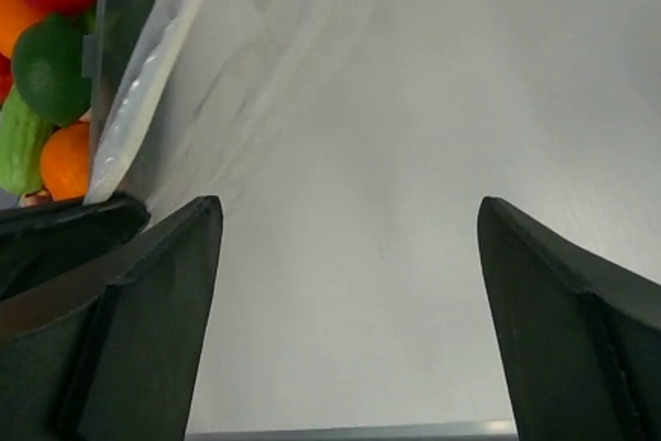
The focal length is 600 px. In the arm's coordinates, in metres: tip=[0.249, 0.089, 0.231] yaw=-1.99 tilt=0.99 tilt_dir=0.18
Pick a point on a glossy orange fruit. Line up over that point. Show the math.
Glossy orange fruit: at (64, 162)
Spot straight below the gripper: (617, 138)
Gap right in the picture ≈ -0.430 m
Gap up in the picture ≈ -0.042 m
Picture right, in the arm's axes = (cos(yaw), sin(yaw)) = (cos(-1.99), sin(-1.99)) = (-0.407, -0.913)
Picture up, in the arm's axes = (-sin(yaw), cos(yaw)) = (0.913, -0.407)
Move = gap right * picture right + gap up * picture up = -0.430 * (-0.407, -0.913) + (-0.042) * (0.913, -0.407) = (0.137, 0.410) m
New position = tip + move = (0.249, 0.089) + (0.137, 0.410) = (0.386, 0.499) m
Length of the move = sqrt(0.137^2 + 0.410^2) = 0.432 m
Lined up already (within 0.02 m)? 0.432 >= 0.02, so no
